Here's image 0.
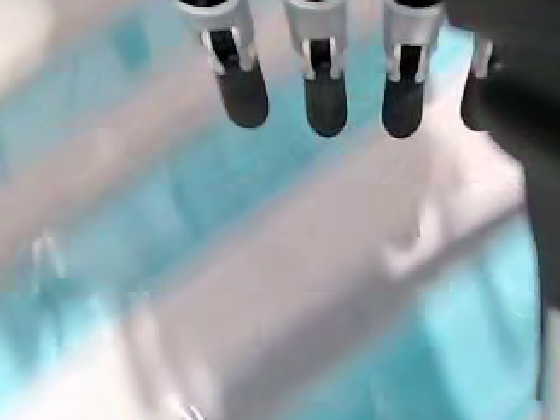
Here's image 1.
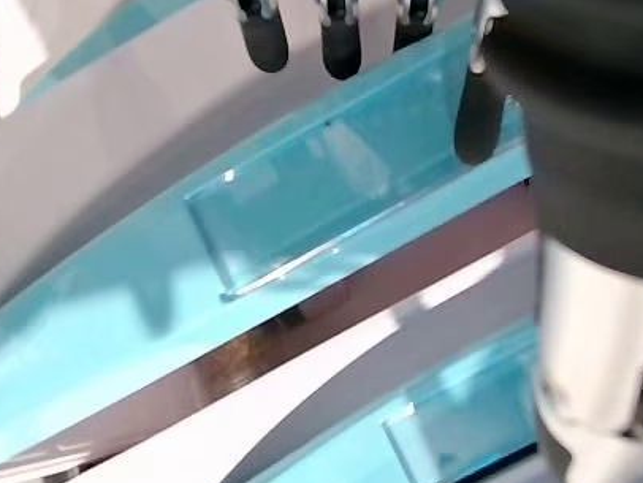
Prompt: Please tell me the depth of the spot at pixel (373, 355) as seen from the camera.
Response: approx. 14.9 cm

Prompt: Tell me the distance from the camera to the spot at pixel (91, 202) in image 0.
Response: approx. 29.0 cm

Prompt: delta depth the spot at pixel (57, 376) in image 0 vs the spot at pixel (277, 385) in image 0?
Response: approx. 3.8 cm

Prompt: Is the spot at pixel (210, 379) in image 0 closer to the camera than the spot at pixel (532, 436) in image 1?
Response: no

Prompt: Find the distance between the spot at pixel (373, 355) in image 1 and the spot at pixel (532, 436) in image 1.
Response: approx. 5.0 cm

